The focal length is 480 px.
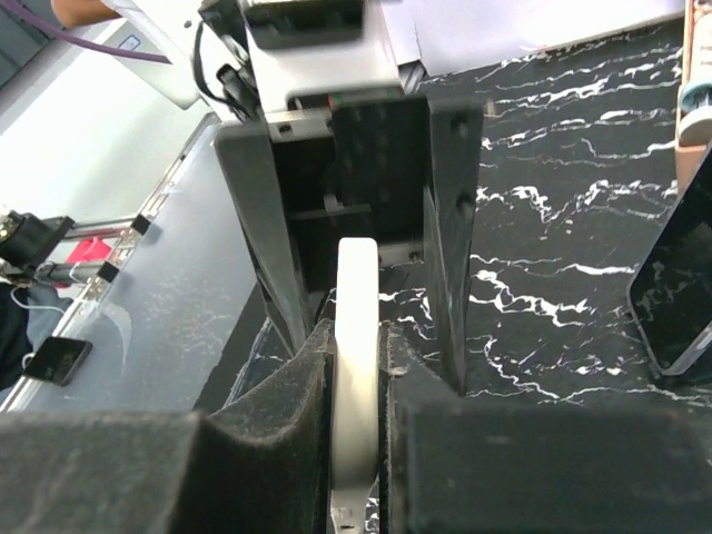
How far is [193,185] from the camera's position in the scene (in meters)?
0.94

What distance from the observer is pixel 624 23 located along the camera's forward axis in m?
0.55

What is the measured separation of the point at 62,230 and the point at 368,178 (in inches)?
41.93

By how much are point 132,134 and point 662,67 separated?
2108 mm

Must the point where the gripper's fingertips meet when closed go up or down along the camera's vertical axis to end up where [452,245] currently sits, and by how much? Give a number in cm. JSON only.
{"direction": "up", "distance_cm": 2.8}

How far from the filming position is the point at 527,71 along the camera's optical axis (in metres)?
0.61

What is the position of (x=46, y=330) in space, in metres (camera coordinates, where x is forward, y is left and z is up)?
(0.909, 0.563, -0.117)

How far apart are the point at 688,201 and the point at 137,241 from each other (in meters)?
0.88

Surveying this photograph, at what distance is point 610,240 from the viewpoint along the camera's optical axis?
41.0 cm

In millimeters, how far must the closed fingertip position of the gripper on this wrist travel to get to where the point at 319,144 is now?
86

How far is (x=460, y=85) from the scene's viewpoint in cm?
67.1

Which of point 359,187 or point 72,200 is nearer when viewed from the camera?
point 359,187

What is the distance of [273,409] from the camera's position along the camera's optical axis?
8.0 cm

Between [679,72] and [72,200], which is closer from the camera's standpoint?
[679,72]

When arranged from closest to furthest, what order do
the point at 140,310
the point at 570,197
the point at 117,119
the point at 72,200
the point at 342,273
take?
the point at 342,273, the point at 570,197, the point at 140,310, the point at 72,200, the point at 117,119

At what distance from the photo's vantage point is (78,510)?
3.3cm

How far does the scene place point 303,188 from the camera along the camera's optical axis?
0.21 meters

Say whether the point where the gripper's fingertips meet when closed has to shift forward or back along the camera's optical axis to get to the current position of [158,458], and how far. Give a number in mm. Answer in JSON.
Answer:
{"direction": "back", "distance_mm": 107}

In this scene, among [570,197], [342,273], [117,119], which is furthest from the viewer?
[117,119]

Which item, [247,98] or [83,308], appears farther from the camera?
[83,308]

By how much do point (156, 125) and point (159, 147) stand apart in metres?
0.10

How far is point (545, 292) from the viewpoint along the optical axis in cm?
41.4

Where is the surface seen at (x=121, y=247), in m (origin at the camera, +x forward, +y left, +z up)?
(0.931, 0.437, 0.036)

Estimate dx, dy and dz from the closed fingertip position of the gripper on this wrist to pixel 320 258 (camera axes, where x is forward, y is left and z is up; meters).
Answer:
(0.078, 0.018, 0.023)

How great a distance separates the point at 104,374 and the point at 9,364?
1.258 ft

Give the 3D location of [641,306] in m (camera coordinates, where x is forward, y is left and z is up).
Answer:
(0.327, -0.202, -0.028)

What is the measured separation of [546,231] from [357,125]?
0.32 meters
